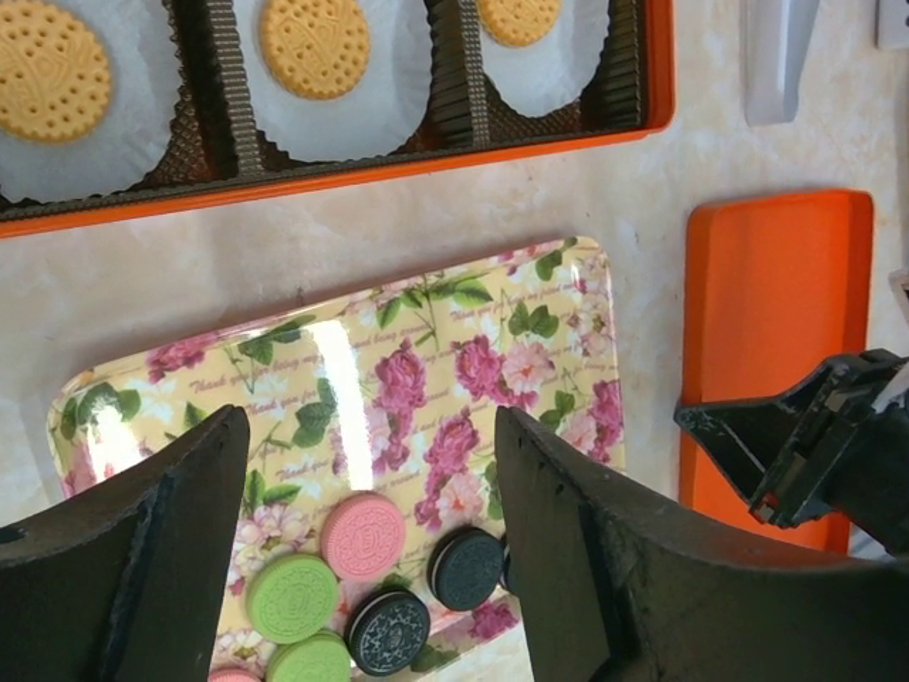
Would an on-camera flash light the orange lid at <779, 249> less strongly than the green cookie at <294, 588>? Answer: Yes.
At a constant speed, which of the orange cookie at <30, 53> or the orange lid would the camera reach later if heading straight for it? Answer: The orange lid.
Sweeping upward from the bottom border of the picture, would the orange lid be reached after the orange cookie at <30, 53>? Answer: No.
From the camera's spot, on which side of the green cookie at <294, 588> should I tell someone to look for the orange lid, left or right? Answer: Right.
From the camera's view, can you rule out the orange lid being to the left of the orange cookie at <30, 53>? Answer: Yes.
